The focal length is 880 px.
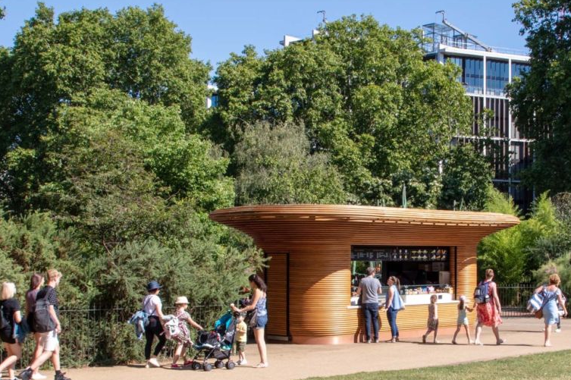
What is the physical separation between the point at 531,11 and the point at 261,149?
54.3 feet

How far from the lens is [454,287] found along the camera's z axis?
2188 centimetres

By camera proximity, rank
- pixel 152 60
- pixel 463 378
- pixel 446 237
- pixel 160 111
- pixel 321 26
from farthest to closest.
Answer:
pixel 321 26, pixel 152 60, pixel 160 111, pixel 446 237, pixel 463 378

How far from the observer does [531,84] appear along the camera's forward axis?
44.7m

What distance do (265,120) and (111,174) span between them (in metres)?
26.8

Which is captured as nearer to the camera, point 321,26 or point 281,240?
point 281,240

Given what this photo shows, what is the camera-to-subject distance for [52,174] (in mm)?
37046

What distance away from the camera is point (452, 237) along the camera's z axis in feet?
70.9

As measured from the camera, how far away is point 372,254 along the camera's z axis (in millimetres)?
20225

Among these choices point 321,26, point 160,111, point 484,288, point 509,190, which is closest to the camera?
point 484,288

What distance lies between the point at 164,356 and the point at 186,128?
105ft

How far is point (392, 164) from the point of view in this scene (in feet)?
158

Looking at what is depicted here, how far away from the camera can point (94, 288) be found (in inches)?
591

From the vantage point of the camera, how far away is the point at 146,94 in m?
45.7

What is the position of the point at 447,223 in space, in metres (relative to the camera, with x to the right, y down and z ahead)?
(3.84, 0.79, 20.64)

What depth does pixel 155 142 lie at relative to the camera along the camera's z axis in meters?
31.9

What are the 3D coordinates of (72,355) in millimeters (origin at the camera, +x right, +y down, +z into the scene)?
(-3525, 2739, 14674)

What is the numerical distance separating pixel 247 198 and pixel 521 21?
60.7ft

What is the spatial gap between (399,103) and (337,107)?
357cm

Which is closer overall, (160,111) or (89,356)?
(89,356)

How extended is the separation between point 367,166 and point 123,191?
98.7 feet

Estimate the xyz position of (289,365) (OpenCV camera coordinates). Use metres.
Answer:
(0.07, 3.05, 15.27)

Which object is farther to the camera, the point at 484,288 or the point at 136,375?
the point at 484,288
